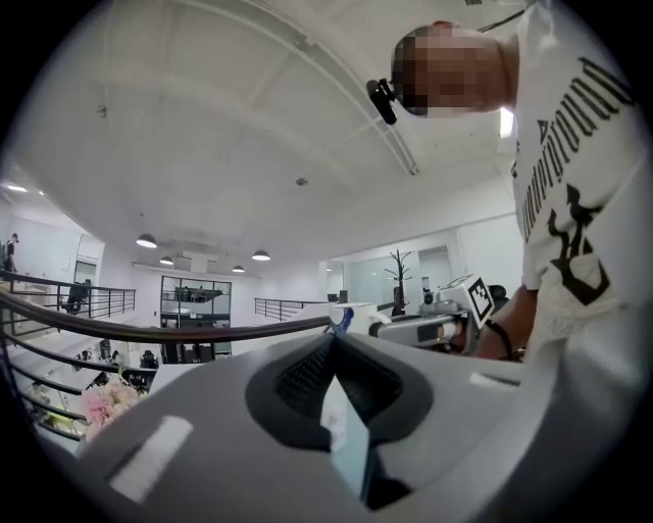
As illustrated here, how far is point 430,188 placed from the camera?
2480 mm

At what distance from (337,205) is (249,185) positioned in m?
2.290

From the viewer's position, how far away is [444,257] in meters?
6.155

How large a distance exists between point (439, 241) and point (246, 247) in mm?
7404

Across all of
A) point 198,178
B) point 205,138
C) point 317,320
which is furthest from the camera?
point 198,178

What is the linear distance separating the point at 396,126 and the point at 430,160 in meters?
1.212

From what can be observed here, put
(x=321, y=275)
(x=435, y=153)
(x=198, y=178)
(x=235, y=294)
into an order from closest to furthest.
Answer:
(x=435, y=153), (x=198, y=178), (x=321, y=275), (x=235, y=294)

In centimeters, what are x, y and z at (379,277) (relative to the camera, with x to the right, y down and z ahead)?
(164.7, 54.5, 486.4)

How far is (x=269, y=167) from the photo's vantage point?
275.1 cm

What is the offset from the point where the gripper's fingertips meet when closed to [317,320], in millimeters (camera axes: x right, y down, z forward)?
(-99, 451, 1138)

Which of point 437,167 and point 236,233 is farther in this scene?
point 236,233

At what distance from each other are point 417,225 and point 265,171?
3.257m

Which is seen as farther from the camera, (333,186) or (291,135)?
(333,186)

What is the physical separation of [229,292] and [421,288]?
8056mm

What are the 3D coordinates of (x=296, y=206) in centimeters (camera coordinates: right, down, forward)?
(-92.4, -154.7, 422.1)

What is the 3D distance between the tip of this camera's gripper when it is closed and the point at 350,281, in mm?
5453

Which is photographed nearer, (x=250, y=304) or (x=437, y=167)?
(x=437, y=167)

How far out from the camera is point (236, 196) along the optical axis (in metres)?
3.530

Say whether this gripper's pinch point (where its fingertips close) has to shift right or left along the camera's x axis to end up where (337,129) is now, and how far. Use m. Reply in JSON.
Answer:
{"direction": "right", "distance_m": 0.129}

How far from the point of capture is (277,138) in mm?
2070

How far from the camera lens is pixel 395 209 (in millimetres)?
2959

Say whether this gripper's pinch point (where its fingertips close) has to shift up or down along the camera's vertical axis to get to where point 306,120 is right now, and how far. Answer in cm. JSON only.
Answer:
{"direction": "up", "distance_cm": 220.2}

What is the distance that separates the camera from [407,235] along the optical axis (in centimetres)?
275.2

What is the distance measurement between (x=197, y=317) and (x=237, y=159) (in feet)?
22.661

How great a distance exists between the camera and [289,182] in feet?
10.674

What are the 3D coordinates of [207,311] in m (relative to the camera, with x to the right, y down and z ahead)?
(-5.622, 2.345, 5.875)

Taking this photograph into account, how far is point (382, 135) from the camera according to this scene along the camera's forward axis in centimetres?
190.2
